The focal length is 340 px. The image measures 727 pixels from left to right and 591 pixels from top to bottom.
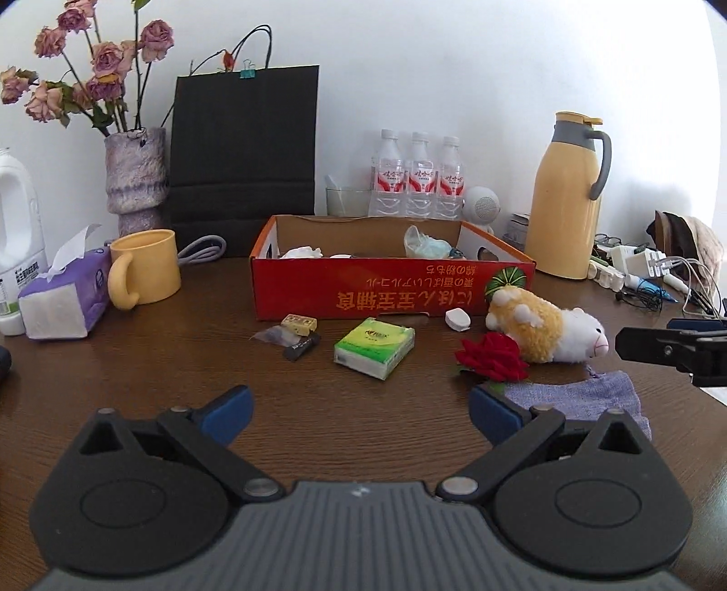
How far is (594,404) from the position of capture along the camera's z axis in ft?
0.781

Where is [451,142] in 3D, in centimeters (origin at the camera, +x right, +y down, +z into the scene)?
(18.0, -32.5, 60.8)

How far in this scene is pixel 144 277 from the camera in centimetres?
36.5

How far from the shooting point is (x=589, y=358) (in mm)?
314

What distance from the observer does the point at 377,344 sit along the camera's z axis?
29.4 centimetres

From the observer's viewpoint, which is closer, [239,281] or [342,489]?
[342,489]

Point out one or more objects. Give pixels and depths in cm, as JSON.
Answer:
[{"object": "small yellow block", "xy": [299, 324], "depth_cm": 33.7}, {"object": "lilac pouch", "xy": [586, 400], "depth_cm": 24.4}, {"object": "dark wrapper", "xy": [300, 347], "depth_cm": 31.0}, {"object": "red cardboard box", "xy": [391, 286], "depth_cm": 36.1}, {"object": "plush sheep", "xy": [545, 327], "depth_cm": 28.1}, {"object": "white cap", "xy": [457, 319], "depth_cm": 36.3}]

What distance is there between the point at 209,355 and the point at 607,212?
3.346 ft

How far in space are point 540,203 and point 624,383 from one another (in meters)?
0.430

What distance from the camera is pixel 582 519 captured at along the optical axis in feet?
0.138

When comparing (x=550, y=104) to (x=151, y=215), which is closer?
(x=151, y=215)

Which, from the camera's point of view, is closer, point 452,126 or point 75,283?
point 75,283

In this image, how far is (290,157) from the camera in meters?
0.510

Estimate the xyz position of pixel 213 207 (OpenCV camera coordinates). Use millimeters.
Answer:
(-252, -166, 524)

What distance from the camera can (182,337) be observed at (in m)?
0.320

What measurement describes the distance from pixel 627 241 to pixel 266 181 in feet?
3.411

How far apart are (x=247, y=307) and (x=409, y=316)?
0.191 meters

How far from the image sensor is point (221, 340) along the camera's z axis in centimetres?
32.0
